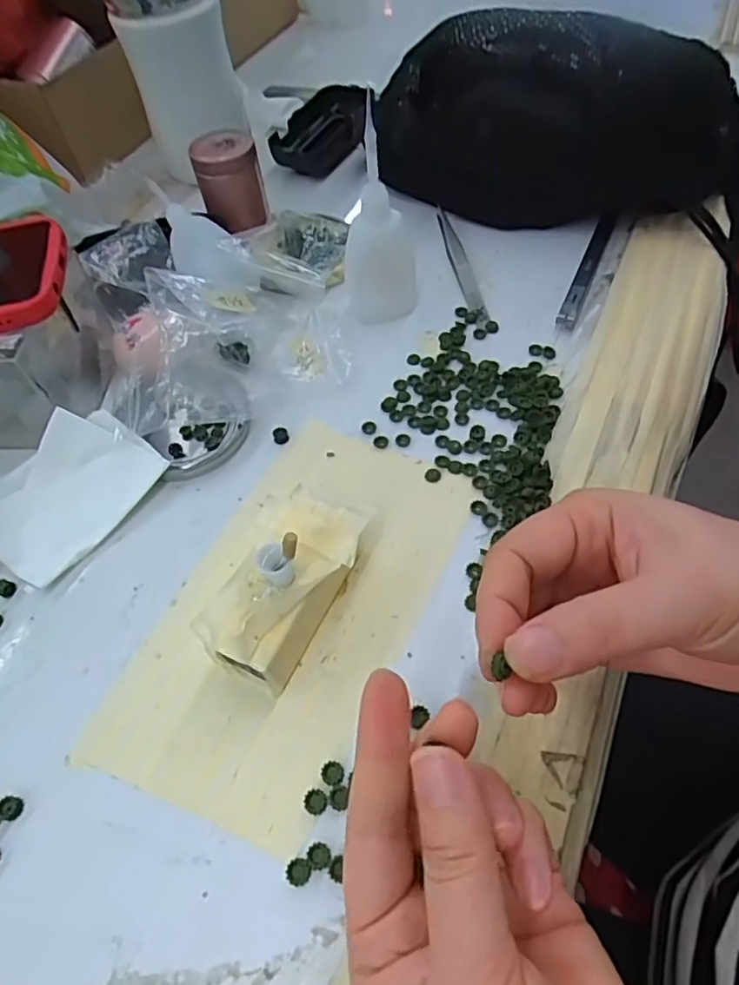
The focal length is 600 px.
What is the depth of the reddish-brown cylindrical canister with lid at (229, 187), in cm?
42.1
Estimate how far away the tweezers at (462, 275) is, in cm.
41.1
